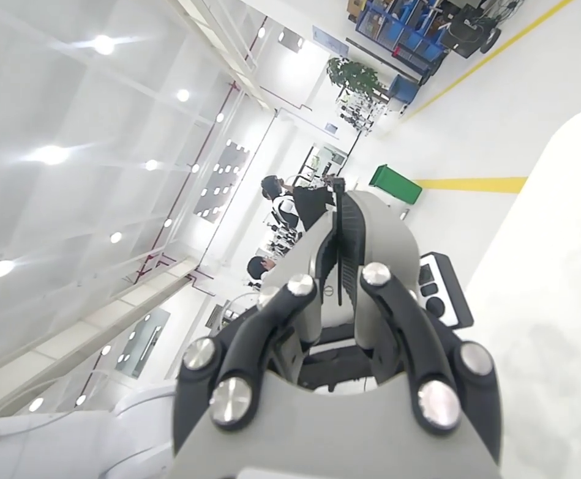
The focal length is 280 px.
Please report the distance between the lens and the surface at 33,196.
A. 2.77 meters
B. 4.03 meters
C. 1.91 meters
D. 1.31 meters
B
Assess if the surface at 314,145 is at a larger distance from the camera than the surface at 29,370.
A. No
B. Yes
B
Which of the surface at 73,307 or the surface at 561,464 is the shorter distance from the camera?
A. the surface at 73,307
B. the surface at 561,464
B
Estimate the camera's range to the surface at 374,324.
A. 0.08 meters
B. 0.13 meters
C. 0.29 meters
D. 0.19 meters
A
